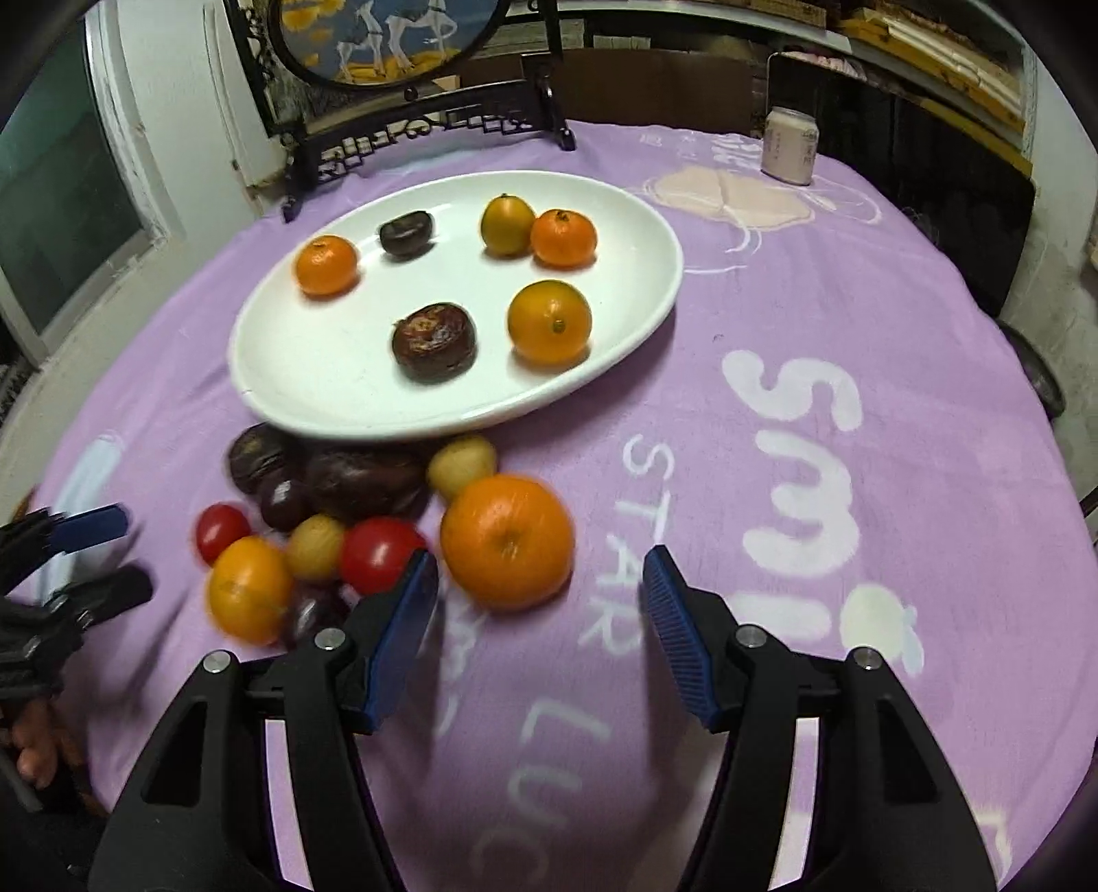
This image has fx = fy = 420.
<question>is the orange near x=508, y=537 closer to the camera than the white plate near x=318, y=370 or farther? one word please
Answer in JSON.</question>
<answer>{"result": "closer"}</answer>
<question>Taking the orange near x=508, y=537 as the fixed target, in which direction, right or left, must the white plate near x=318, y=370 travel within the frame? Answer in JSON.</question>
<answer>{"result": "right"}</answer>
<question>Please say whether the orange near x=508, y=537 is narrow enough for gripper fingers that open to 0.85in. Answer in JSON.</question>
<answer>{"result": false}</answer>
